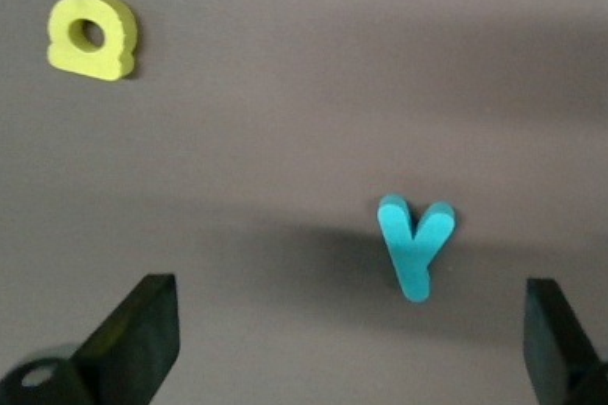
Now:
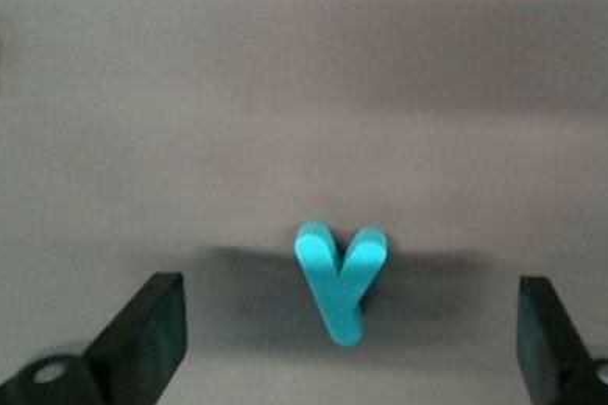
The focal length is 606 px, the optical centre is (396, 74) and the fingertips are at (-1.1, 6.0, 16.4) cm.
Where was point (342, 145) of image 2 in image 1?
[420, 131]
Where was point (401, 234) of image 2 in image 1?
[467, 209]
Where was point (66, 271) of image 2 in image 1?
[183, 227]
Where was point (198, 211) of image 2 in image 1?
[297, 180]
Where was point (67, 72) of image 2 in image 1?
[199, 61]
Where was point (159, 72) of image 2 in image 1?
[273, 64]
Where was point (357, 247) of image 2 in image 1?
[429, 218]
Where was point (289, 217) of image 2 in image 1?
[373, 189]
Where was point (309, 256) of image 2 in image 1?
[388, 222]
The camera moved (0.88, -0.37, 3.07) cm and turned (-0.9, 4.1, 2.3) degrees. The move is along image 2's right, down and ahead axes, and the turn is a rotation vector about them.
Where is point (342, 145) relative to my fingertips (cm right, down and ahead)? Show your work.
In image 1: (420, 131)
Lens distortion: small
Without the rotation = (420, 131) rotated by (0.9, -4.1, -2.3) degrees = (379, 121)
Disparity in x = 379 - 342 = 37 px
Pixels from centre = 379 - 396 = -17 px
Depth = (focal length × move right - pixels from centre × move ahead) / disparity = (606 × 0.88 - (-17) × 3.07) / 37 = (533.28 - (-52.19)) / 37 = 585.47 / 37 = 15.8 cm
Right of the camera = (x - centre x) × depth / focal length = (342 - 396) × 15.8 / 606 = -1.4 cm
Down from the camera = (y - centre y) × depth / focal length = (145 - 74) × 15.8 / 606 = 1.9 cm
Offset = (right, down, depth) - fingertips = (-1.4, 1.9, 15.8) - (-1.1, 6.0, 16.4) = (-0.3, -4.1, -0.6) cm
Would closing now pinch that exact spot? no
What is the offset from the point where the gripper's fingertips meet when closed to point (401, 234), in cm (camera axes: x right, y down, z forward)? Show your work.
In image 1: (467, 209)
Lens distortion: small
Without the rotation = (467, 209) rotated by (0.9, -4.1, -2.3) degrees = (428, 196)
Disparity in y = 196 - 234 = -38 px
Pixels from centre = 196 - 74 = 122 px
Depth = (focal length × move down - pixels from centre × move ahead) / disparity = (606 × (-0.37) - 122 × 3.07) / (-38) = (-224.22 - 374.54) / (-38) = -598.76 / (-38) = 15.8 cm
Right of the camera = (x - centre x) × depth / focal length = (401 - 396) × 15.8 / 606 = 0.1 cm
Down from the camera = (y - centre y) × depth / focal length = (234 - 74) × 15.8 / 606 = 4.2 cm
Offset = (right, down, depth) - fingertips = (0.1, 4.2, 15.8) - (-1.1, 6.0, 16.4) = (1.2, -1.8, -0.6) cm
Would closing now pinch that exact spot? no
